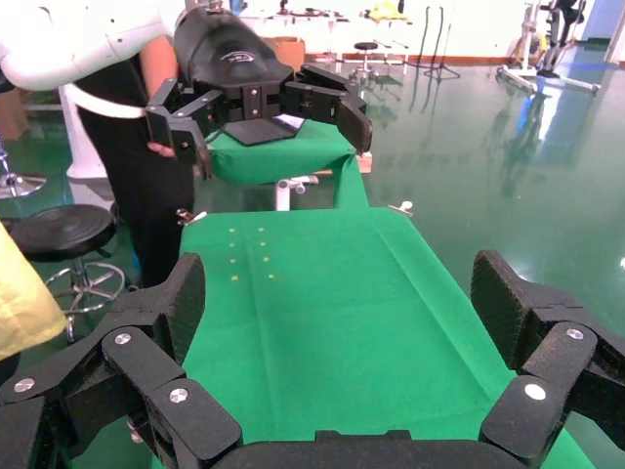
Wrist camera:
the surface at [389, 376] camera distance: 65.5 centimeters
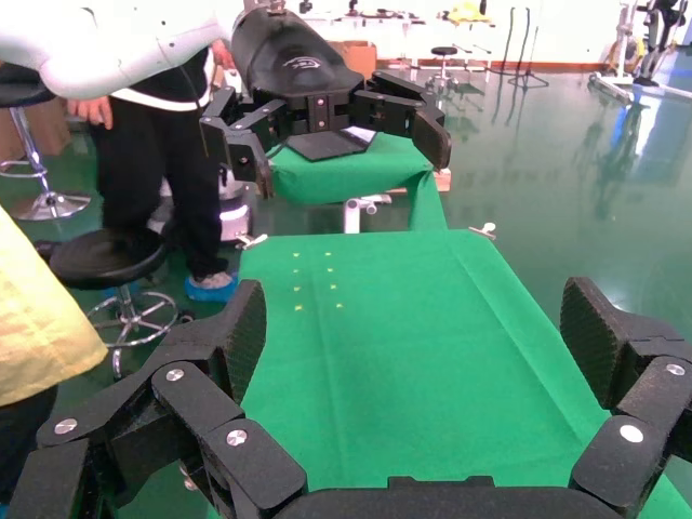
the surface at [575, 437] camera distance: 60.0 centimeters
